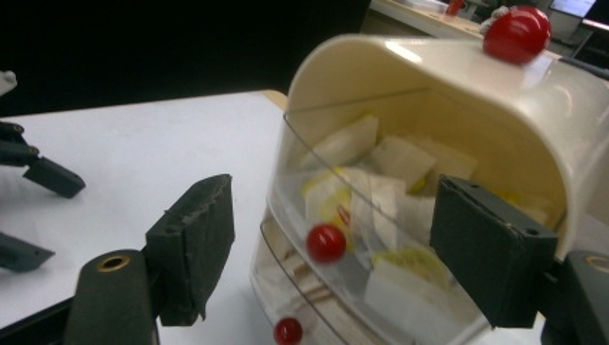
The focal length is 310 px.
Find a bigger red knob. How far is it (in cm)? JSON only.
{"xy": [519, 33], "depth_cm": 13.3}
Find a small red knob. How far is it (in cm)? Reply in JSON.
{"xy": [326, 242], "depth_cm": 15.4}
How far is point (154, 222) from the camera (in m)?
0.29
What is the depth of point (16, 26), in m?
0.64
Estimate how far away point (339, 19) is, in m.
1.23
